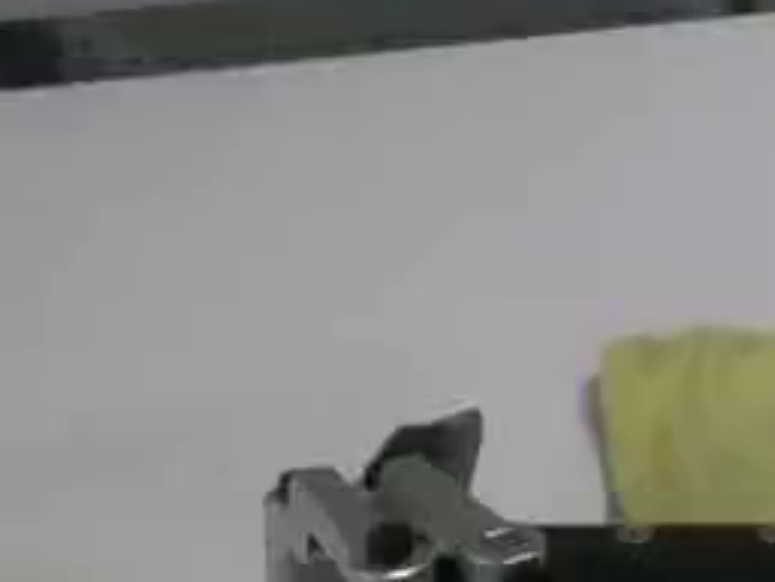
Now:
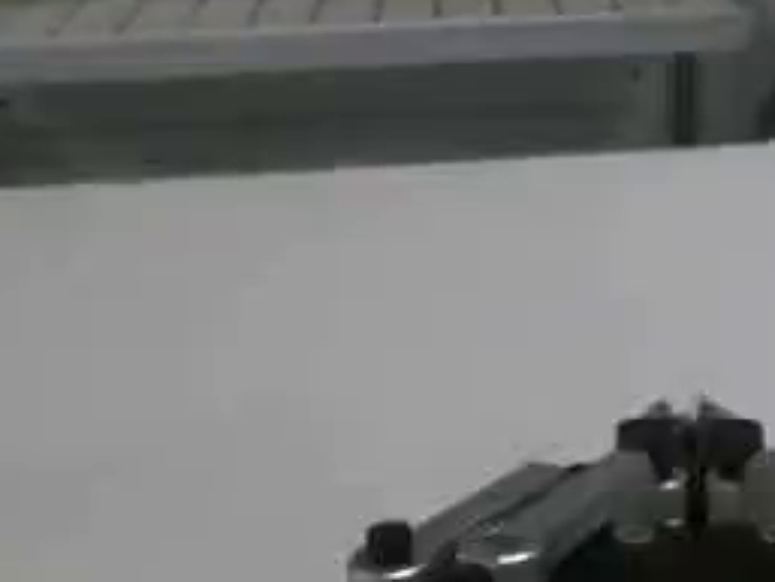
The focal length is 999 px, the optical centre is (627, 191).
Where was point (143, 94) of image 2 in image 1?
[218, 25]
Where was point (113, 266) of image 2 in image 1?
[203, 143]
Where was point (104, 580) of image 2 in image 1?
[215, 387]
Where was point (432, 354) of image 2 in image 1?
[500, 202]
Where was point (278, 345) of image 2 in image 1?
[358, 200]
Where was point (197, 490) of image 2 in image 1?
[292, 316]
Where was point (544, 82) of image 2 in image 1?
out of view
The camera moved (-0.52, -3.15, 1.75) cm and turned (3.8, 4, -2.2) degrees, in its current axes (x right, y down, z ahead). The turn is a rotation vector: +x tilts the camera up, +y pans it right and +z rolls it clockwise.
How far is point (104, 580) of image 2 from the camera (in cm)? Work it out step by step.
Match in image 1: (215, 387)
Lens distortion: small
With the camera's turn undone = (215, 387) rotated by (-3.8, -4, 2.2) degrees = (115, 446)
Parallax in y = 446 - 580 = -134 px
Pixels from centre = 446 - 191 = 255 px
Depth = (focal length * move down - pixels from centre * move ahead) / parallax = (999 * (-3.15) - 255 * 1.75) / (-134) = (-3146.85 - 446.25) / (-134) = -3593.1 / (-134) = 26.8 cm
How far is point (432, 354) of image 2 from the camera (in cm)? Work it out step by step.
Match in image 1: (500, 202)
Lens distortion: small
With the camera's turn undone = (500, 202) rotated by (-3.8, -4, 2.2) degrees = (426, 263)
Parallax in y = 263 - 354 = -91 px
Pixels from centre = 263 - 191 = 72 px
Depth = (focal length * move down - pixels from centre * move ahead) / parallax = (999 * (-3.15) - 72 * 1.75) / (-91) = (-3146.85 - 126) / (-91) = -3272.85 / (-91) = 36.0 cm
